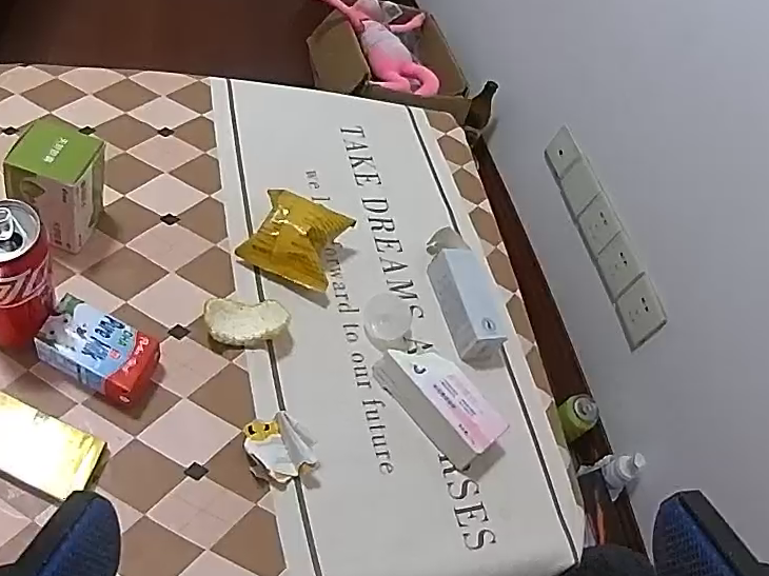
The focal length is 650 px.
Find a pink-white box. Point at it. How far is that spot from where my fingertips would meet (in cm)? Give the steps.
Where the fingertips would meet: at (384, 474), depth ≈ 13.1 cm
Pink-white box: at (440, 405), depth ≈ 51.5 cm
Forward = object depth - fingertip depth = 51.5 - 13.1 = 38.4 cm
Right of the fingertips ≈ 4.5 cm
Down from the fingertips ≈ 4.6 cm
Distance = √(forward² + right² + down²) = √(38.4² + 4.5² + 4.6²) = 38.9 cm
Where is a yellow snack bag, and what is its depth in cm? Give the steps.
Location: (293, 234)
Opposite edges: (276, 280), (311, 201)
Apparent span = √((311 - 276)² + (280 - 201)²) = 86 px
Real span ≈ 7.6 cm
Depth = focal length · real span / apparent span = 650 · 7.6 / 86 = 57.4 cm
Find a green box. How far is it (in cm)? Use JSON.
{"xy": [56, 171], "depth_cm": 44.6}
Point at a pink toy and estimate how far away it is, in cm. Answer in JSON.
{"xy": [391, 55], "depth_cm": 131.1}
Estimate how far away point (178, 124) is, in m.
0.636
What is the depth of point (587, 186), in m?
1.119
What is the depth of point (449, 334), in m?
0.604
